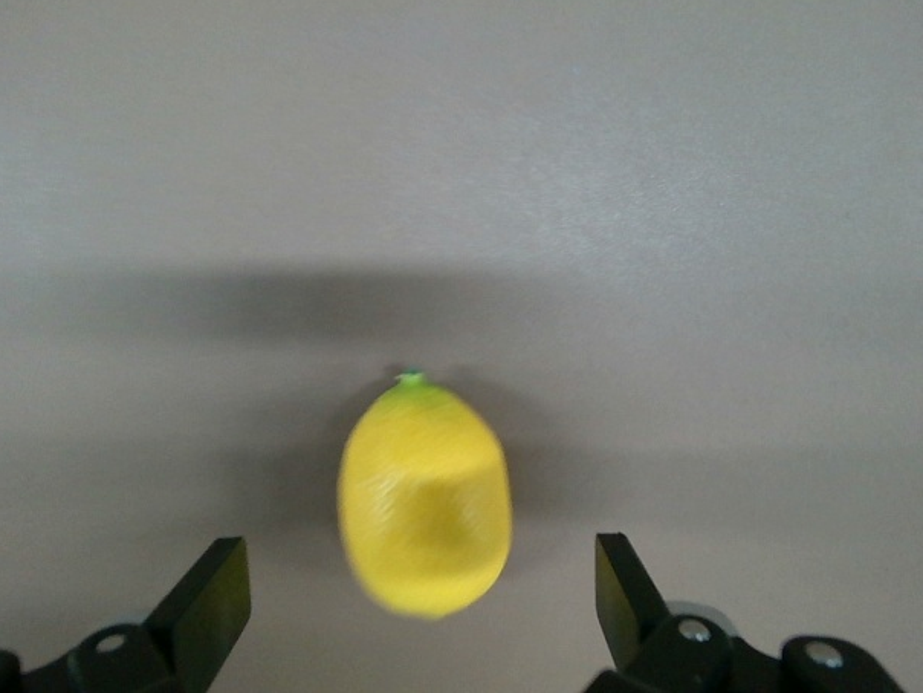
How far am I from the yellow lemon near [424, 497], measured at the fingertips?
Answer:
44 mm.
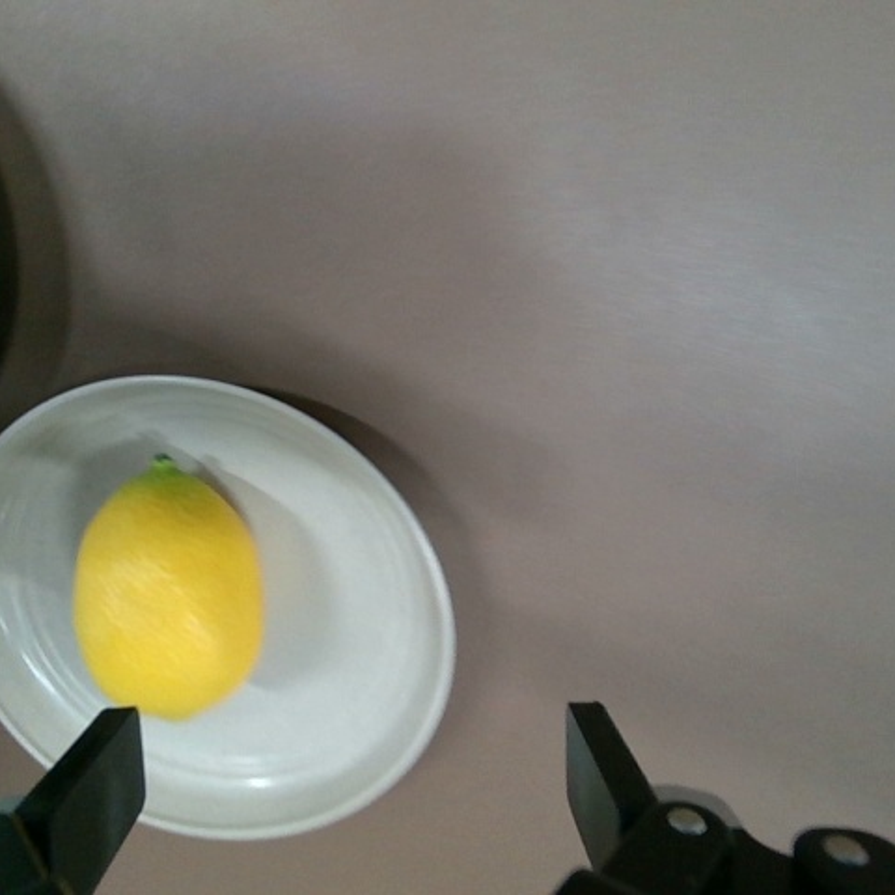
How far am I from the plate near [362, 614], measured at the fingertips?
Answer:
106 mm.
